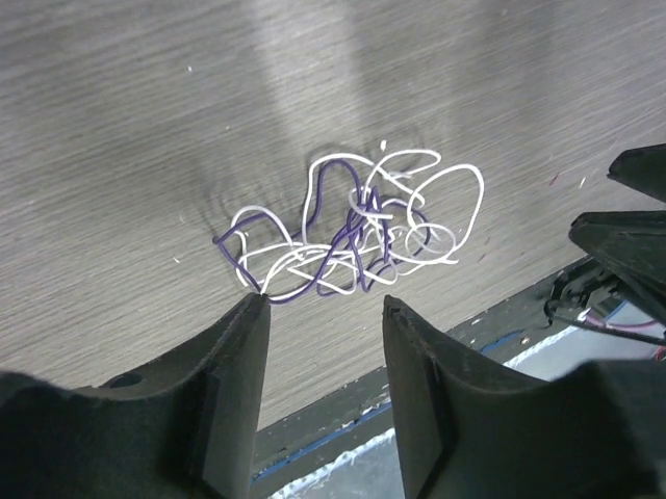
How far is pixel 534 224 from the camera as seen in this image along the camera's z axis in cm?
30.4

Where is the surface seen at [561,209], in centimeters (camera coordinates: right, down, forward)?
(17.3, -3.2, 30.9)

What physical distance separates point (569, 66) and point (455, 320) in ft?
0.65

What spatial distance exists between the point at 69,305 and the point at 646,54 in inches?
13.77

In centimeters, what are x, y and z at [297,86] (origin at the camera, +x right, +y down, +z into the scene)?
(-1.5, -6.8, 16.8)

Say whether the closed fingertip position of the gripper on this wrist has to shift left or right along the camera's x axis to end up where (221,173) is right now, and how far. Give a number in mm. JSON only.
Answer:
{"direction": "left", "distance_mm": 45}

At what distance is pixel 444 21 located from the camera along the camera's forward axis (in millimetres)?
179

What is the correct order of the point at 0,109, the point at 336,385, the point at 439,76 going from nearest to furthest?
the point at 0,109
the point at 439,76
the point at 336,385

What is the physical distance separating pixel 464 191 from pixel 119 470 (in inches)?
9.27

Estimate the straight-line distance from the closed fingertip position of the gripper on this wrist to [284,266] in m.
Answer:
0.08

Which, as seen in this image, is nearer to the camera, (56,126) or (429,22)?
(56,126)

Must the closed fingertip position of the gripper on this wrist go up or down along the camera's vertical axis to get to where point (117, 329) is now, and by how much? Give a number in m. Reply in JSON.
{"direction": "down", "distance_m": 0.020}

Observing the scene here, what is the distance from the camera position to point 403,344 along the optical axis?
105 millimetres

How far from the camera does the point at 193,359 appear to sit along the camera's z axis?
3.36 inches

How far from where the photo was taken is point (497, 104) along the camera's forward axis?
8.67 inches

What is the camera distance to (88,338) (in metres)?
0.19

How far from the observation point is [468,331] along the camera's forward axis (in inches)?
14.09

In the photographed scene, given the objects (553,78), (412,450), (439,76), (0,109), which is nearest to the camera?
(412,450)

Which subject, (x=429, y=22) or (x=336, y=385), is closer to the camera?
(x=429, y=22)

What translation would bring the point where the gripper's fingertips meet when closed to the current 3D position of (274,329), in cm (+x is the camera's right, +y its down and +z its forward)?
(-3.3, 2.8, 9.8)

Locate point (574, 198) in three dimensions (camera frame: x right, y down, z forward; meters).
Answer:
(0.183, -0.041, 0.307)

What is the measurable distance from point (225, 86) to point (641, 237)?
0.16 meters

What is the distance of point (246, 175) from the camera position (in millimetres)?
181

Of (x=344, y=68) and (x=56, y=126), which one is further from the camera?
(x=344, y=68)

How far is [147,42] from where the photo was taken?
13.7 cm

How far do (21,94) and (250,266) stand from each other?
0.12m

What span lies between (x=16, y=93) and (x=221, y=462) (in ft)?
0.43
